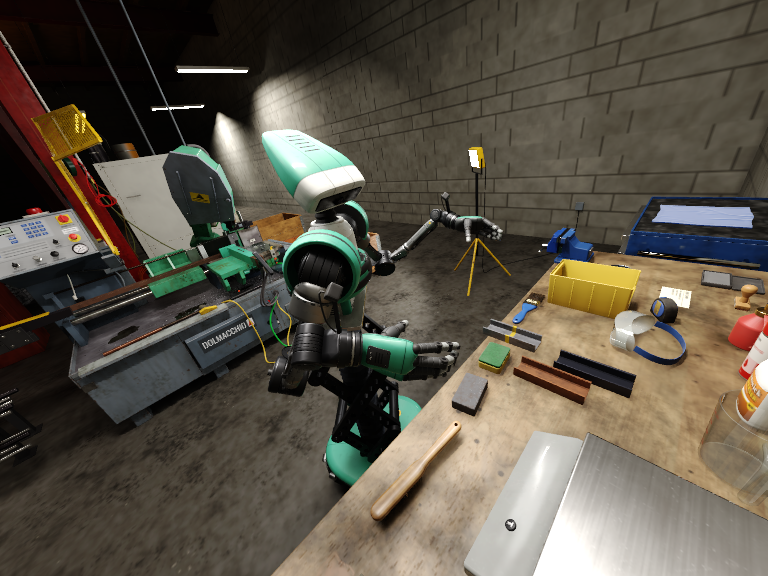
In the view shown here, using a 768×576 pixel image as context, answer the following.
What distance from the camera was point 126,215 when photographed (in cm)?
386.4

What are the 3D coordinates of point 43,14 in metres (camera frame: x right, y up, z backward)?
(-6.710, 5.390, -5.459)

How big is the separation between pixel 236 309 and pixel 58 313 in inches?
42.68

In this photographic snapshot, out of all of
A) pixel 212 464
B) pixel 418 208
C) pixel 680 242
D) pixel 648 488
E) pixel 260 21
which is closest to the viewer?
pixel 648 488

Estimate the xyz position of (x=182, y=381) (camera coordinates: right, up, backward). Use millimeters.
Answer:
(-1554, -721, -2136)

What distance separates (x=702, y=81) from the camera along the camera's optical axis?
238.6 centimetres

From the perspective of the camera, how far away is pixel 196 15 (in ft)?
22.916

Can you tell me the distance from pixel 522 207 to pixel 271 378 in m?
4.113

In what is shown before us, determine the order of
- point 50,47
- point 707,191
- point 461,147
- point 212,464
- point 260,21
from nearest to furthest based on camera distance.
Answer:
point 212,464
point 707,191
point 461,147
point 260,21
point 50,47

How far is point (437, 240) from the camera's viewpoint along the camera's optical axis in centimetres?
442.9

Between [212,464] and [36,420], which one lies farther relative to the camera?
[36,420]

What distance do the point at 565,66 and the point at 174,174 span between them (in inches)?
154.13

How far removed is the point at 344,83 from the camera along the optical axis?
16.812ft

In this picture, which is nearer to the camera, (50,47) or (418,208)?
(418,208)

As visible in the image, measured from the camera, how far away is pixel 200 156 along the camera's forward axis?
205.8 centimetres

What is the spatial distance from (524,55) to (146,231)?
5456mm

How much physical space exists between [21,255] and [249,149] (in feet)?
28.456

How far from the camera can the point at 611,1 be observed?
2542 millimetres

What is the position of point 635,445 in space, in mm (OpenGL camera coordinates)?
(536, -335, -590)

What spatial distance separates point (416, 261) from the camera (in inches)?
151.20

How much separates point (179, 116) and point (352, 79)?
40.262ft

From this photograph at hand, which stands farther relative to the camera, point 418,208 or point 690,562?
point 418,208

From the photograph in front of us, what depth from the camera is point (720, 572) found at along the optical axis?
1.157 feet
